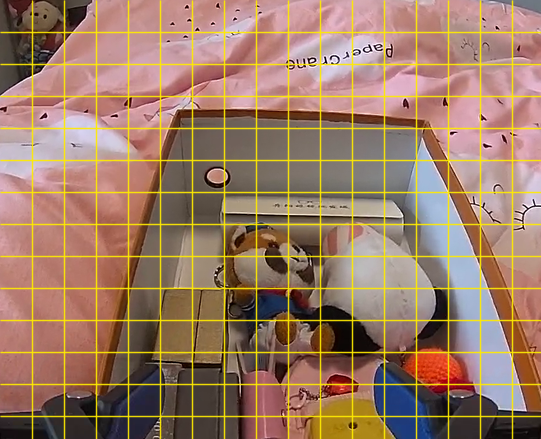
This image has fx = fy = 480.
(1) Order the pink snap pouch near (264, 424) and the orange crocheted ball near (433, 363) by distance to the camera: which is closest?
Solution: the pink snap pouch
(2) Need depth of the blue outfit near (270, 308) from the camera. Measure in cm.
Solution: 31.6 cm
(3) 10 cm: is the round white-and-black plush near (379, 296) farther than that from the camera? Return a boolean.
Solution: true
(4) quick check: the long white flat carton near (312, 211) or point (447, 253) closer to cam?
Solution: point (447, 253)
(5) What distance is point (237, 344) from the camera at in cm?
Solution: 30.7 cm
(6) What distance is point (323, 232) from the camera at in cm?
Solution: 39.0 cm
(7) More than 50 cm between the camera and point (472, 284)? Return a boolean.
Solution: false
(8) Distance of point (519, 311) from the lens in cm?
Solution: 36.8 cm
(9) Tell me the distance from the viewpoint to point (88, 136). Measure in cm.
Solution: 44.7 cm
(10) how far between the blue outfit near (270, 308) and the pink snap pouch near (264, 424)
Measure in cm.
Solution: 10.6 cm
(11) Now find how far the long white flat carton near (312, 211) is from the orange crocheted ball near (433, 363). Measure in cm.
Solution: 16.8 cm
